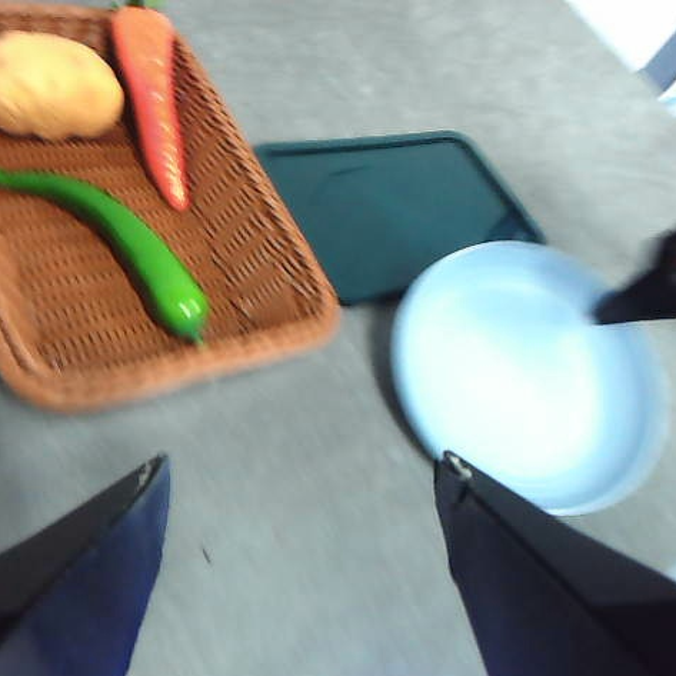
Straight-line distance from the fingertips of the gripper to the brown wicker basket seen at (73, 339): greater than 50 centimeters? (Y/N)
N
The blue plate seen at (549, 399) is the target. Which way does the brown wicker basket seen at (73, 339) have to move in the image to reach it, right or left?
right
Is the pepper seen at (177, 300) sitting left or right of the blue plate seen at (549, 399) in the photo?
left
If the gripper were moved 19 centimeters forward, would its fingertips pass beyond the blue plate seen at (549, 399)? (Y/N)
N
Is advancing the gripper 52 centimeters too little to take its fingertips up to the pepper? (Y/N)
N
